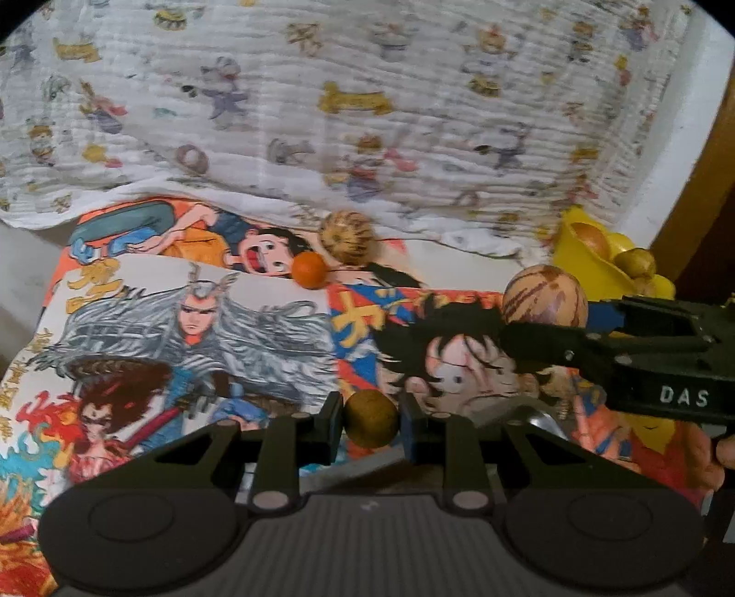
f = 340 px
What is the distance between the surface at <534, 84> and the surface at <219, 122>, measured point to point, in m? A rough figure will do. about 0.33 m
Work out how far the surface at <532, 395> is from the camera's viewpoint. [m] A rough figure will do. about 0.28 m
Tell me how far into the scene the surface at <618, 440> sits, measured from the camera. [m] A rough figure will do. about 0.25 m
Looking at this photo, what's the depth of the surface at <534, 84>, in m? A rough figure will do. about 0.28 m
